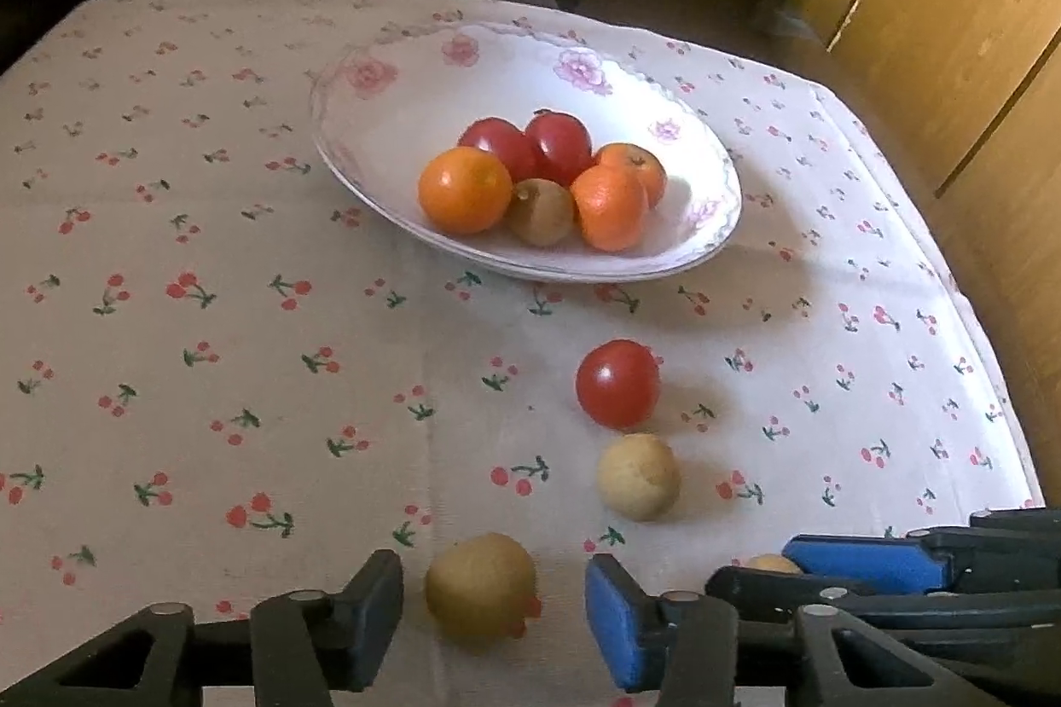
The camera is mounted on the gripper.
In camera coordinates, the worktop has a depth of 0.182 m.
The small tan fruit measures 0.028 m across.
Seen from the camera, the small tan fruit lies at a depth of 0.148 m.
